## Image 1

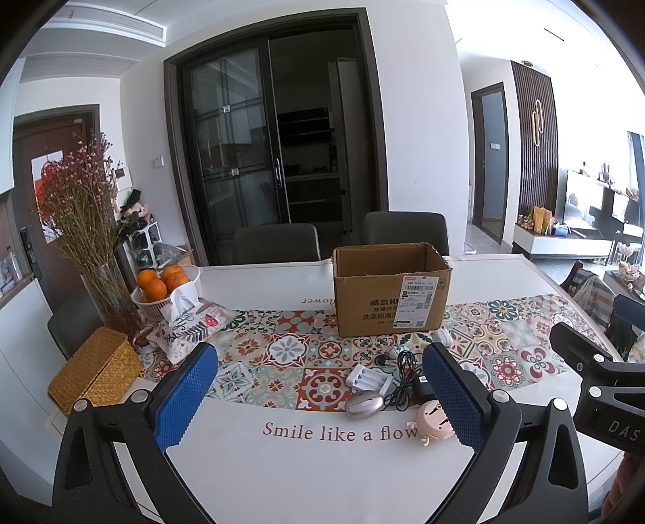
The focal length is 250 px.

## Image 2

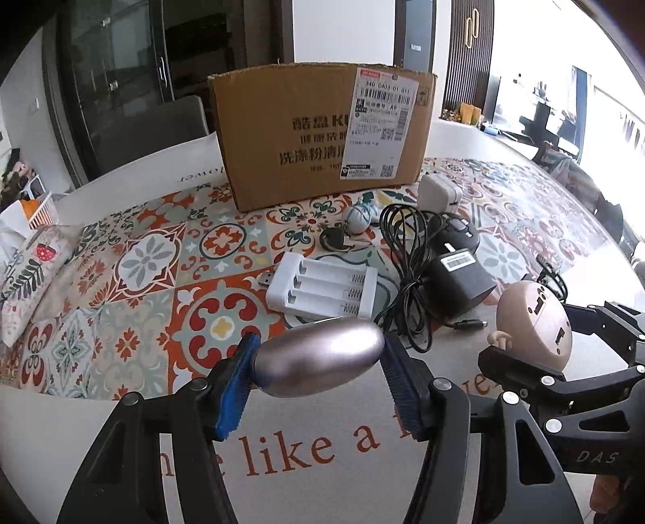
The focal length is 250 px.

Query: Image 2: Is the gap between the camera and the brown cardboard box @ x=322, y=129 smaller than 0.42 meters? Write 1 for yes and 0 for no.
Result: 1
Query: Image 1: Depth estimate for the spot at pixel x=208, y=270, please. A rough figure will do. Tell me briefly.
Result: 0.93 meters.
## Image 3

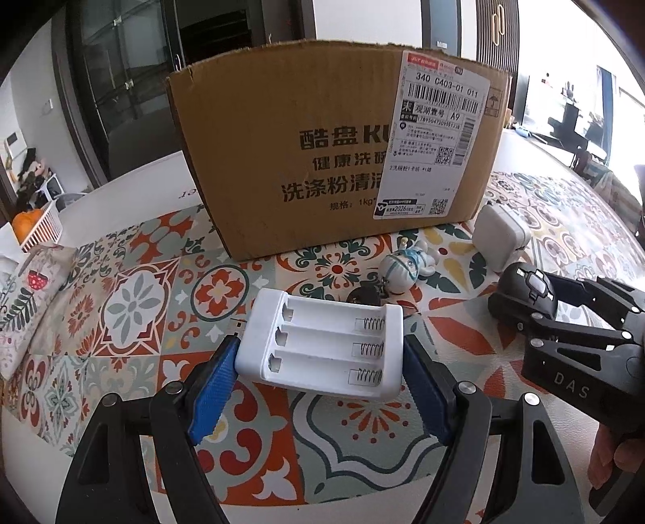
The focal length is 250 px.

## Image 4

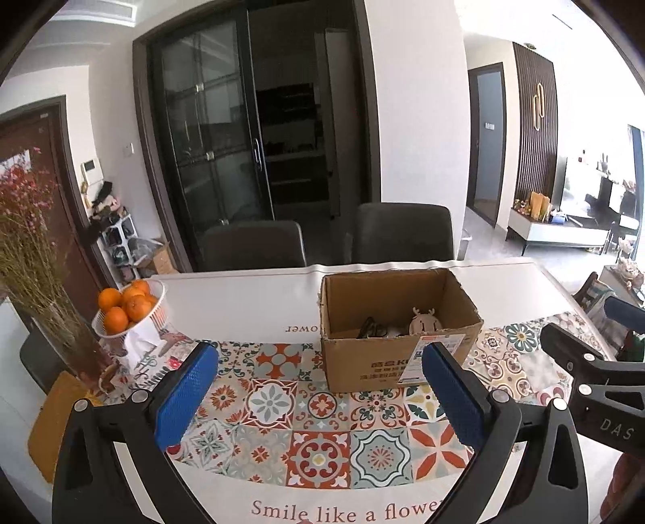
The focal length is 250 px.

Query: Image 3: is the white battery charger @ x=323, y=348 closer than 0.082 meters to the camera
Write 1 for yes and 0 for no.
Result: 0
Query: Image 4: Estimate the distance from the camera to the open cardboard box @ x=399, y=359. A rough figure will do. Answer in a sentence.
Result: Its depth is about 0.33 meters.
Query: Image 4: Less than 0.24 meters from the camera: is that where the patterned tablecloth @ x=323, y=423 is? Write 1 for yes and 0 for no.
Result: 0
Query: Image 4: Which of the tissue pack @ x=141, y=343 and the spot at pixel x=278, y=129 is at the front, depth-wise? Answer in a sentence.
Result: The tissue pack @ x=141, y=343 is the nearer one.
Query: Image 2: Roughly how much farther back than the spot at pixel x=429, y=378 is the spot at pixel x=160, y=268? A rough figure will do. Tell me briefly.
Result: Around 0.13 meters, I think.
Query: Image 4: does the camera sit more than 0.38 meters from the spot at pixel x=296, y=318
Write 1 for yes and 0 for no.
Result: 1
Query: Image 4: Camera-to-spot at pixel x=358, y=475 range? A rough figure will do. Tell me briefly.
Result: 0.27 meters from the camera.
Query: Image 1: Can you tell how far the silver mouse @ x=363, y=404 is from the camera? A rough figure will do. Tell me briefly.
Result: 0.35 meters from the camera.
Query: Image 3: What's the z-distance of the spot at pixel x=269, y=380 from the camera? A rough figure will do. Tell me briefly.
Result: Roughly 0.10 meters from the viewpoint.
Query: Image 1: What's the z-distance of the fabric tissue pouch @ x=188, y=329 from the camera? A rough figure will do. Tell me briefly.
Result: 0.51 meters from the camera.
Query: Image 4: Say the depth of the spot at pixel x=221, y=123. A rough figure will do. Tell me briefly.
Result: 1.30 meters.
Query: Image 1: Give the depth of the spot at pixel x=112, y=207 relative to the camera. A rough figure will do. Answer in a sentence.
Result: It's about 1.46 meters away.
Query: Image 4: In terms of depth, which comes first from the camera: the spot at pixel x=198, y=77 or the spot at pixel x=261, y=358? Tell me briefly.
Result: The spot at pixel x=261, y=358, by the look of it.
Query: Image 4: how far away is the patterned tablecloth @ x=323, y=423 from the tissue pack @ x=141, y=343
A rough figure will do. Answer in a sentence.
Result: The distance is about 0.37 meters.
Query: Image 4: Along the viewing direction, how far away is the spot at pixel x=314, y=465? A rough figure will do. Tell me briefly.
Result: Depth: 0.29 meters.
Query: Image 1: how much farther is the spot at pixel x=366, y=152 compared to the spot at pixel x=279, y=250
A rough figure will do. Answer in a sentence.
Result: I'd say 0.65 meters.
